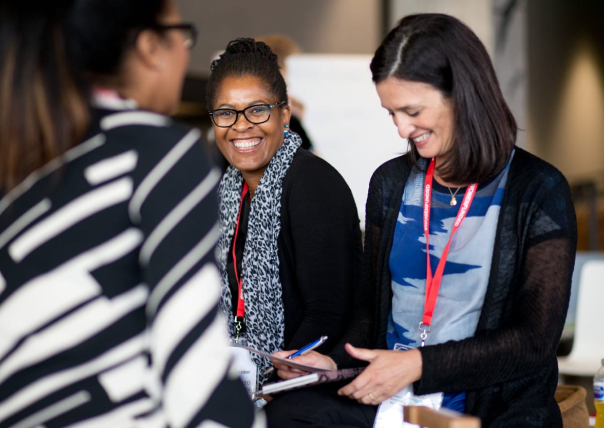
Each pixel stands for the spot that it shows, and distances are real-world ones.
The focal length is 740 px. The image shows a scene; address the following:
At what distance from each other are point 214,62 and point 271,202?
1.82 ft

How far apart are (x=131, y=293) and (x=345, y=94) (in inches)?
197

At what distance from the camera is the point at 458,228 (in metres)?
1.85

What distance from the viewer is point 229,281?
7.99 ft

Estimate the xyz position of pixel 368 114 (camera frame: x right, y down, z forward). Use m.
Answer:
(0.53, -0.80, 5.93)

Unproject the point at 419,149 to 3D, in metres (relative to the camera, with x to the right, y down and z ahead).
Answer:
(0.30, -0.16, 1.88)

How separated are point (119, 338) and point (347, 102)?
5.02 m

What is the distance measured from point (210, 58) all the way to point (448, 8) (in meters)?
2.42

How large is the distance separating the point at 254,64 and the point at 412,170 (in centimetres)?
74

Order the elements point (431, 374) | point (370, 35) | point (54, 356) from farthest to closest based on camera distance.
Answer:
point (370, 35) → point (431, 374) → point (54, 356)

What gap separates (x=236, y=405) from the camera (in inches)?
42.1

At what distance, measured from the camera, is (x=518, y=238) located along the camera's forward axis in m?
1.75

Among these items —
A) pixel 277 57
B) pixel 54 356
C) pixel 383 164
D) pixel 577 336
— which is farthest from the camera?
pixel 577 336

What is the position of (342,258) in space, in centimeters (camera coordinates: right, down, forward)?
(12, 14, 226)

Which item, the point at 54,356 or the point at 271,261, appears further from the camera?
the point at 271,261

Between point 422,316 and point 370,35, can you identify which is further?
point 370,35

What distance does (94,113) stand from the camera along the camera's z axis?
3.55 ft

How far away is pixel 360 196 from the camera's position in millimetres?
5836

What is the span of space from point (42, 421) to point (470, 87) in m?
1.24

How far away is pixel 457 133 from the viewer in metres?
1.84

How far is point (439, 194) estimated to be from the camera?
1.92m

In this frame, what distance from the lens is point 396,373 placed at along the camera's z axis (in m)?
1.66

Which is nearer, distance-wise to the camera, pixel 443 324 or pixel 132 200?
pixel 132 200
